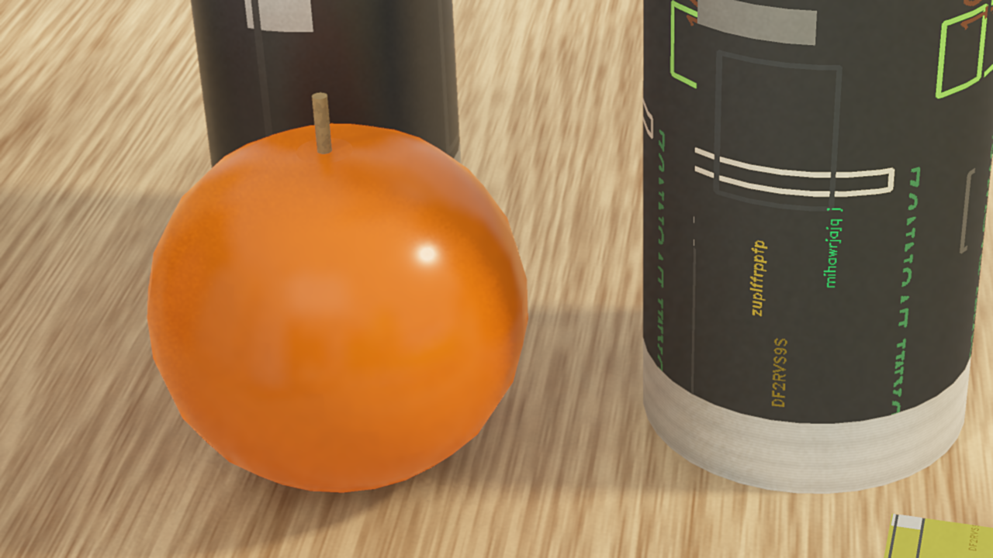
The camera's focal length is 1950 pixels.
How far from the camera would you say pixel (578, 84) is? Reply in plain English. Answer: 49 centimeters or so.
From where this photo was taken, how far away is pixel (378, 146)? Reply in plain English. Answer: 33 centimeters, roughly.
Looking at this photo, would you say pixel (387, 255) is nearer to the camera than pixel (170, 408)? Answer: yes
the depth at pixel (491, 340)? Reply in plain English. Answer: About 32 centimeters from the camera.
